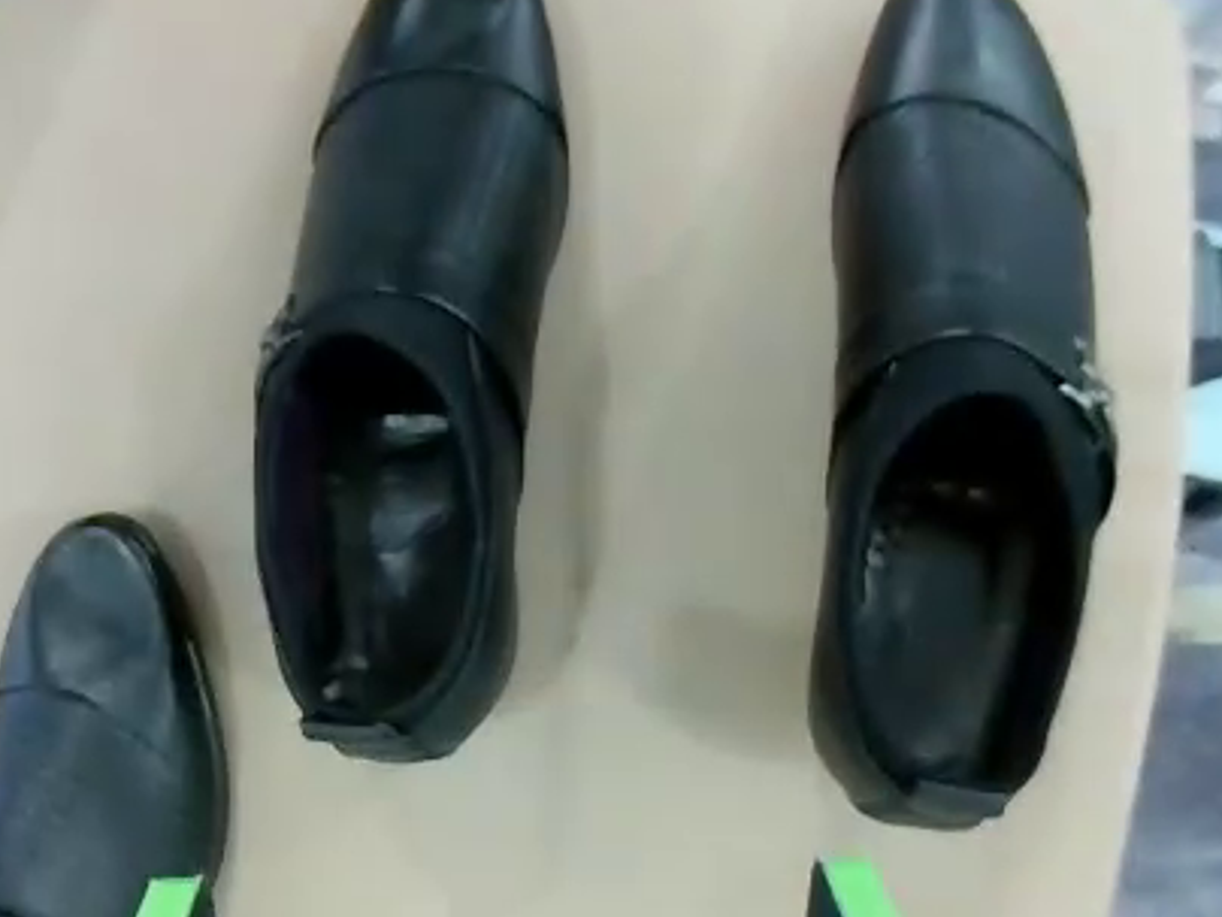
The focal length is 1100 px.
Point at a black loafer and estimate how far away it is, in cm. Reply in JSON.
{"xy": [391, 467], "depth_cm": 32.2}
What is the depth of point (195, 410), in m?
0.384
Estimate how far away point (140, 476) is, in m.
0.390
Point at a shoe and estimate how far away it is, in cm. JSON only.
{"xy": [95, 800], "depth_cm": 35.2}
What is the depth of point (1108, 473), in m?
0.255
